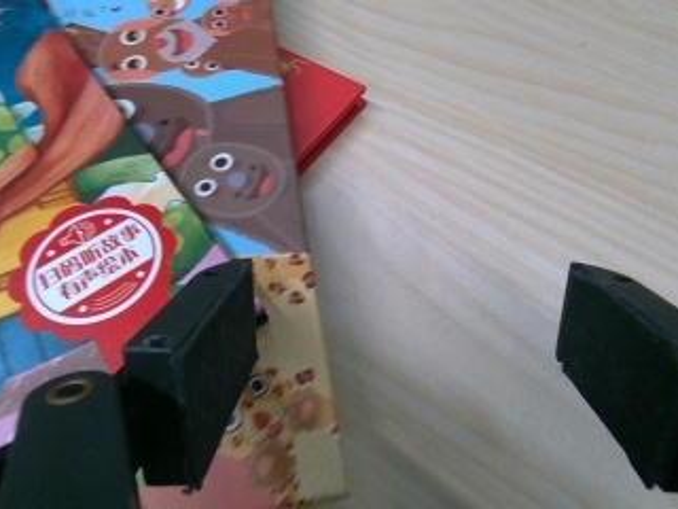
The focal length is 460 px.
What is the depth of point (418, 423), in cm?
12.6
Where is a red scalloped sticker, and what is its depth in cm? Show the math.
Pixel: (90, 283)
Edges: (62, 339), (130, 205)
Apparent size = √((130 - 62)² + (339 - 205)²) = 150 px
Real size ≈ 3.7 cm
Distance = focal length × real size / apparent size = 460 × 3.7 / 150 = 11.3 cm
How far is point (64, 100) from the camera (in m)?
0.140
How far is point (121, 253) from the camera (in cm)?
11.6
